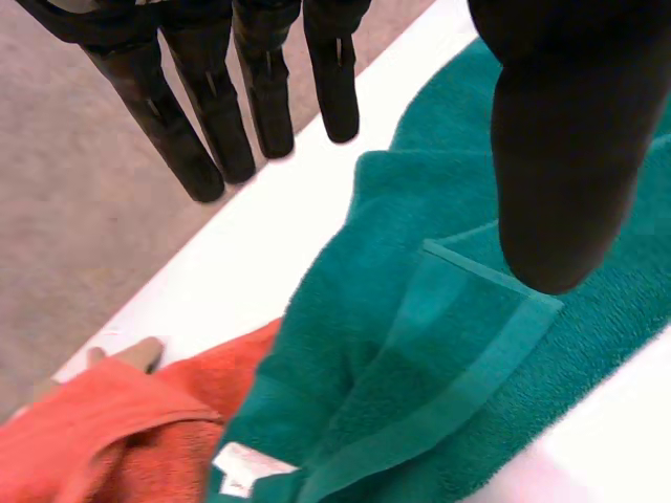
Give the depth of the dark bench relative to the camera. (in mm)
no dark bench visible

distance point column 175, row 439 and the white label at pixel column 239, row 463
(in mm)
48mm

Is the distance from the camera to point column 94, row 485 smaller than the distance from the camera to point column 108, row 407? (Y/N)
Y

